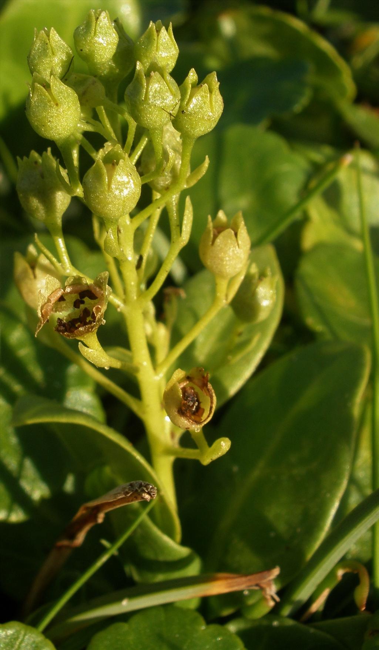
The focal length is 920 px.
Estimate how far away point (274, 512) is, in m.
0.09
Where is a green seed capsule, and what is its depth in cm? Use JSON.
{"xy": [198, 105], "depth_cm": 7.1}
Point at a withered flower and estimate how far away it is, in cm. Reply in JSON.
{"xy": [74, 305], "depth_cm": 7.4}
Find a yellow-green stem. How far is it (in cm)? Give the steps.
Pixel: (144, 367)
Edge pixels: (123, 221), (173, 504)
Size in pixels = sqrt((173 - 123)^2 + (504 - 221)^2) = 287 px
True size ≈ 2.6 cm
Depth = focal length * true size / size in pixels = 920 * 2.6 / 287 = 8.3 cm
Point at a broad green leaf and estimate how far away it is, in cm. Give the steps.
Pixel: (280, 463)
Edge pixels: (227, 571), (341, 342)
Size in pixels = sqrt((341 - 227)^2 + (571 - 342)^2) = 256 px
True size ≈ 2.6 cm
Depth = focal length * true size / size in pixels = 920 * 2.6 / 256 = 9.3 cm
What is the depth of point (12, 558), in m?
0.10
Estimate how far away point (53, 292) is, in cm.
7.2
